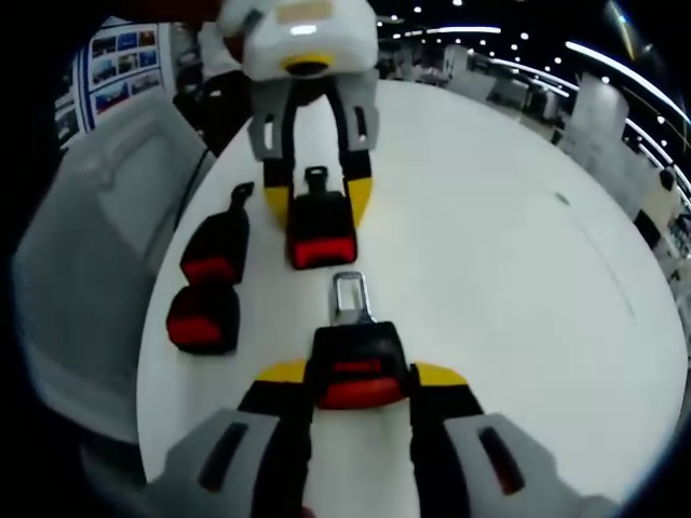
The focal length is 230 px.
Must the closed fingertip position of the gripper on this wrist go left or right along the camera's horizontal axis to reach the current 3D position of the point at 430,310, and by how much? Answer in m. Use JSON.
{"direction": "right", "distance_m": 0.052}

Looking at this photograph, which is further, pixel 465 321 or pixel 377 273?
pixel 377 273

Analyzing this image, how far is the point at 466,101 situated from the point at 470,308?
1.35 m

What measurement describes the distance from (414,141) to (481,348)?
0.36 m

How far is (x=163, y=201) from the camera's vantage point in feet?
0.72

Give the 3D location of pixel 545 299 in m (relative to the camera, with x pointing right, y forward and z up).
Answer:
(0.187, 0.161, -0.034)

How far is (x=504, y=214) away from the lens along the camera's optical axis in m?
0.24

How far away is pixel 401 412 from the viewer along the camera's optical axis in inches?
4.47

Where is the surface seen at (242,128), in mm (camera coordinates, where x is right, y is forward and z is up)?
(-270, 440, 332)

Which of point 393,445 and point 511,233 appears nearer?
point 393,445

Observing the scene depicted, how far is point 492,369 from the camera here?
12.7cm

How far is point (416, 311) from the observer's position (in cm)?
15.8

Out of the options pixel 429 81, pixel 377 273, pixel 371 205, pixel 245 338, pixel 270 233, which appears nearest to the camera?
pixel 245 338

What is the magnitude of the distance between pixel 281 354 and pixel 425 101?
95.7 centimetres

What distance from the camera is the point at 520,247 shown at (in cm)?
20.3

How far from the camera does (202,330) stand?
0.11 meters

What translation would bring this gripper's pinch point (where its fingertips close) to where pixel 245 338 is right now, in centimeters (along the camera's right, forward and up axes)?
(-7.8, 1.5, 1.1)

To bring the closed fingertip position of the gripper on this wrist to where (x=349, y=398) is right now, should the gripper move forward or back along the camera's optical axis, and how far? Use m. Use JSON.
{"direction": "back", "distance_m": 0.027}

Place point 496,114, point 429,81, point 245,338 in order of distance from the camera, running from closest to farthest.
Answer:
1. point 245,338
2. point 496,114
3. point 429,81

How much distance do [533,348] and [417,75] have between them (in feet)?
17.64

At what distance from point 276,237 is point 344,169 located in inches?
3.43

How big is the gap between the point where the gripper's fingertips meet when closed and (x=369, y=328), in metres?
0.03

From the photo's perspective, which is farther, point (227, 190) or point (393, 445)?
point (227, 190)

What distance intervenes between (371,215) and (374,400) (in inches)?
6.67

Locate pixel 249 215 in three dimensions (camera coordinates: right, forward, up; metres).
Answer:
(-0.109, 0.222, 0.052)

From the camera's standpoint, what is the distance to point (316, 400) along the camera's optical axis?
10.0 cm

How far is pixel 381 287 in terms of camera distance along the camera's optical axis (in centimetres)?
17.0
